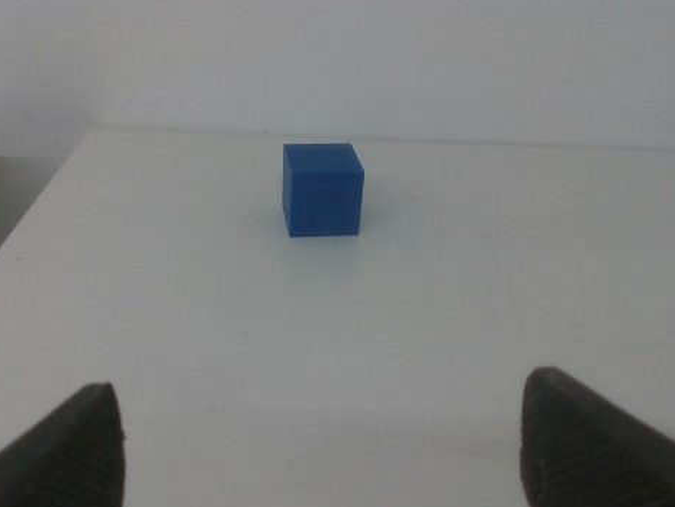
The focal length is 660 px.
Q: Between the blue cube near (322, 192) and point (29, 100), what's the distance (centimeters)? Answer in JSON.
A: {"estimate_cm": 33.6}
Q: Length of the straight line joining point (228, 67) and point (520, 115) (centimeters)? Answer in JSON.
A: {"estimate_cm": 27.4}
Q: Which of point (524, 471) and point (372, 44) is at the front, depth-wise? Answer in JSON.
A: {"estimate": "point (524, 471)"}
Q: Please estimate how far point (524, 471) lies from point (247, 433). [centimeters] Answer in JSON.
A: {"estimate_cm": 21.7}
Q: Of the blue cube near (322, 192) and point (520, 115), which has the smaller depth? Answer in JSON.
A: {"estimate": "blue cube near (322, 192)"}
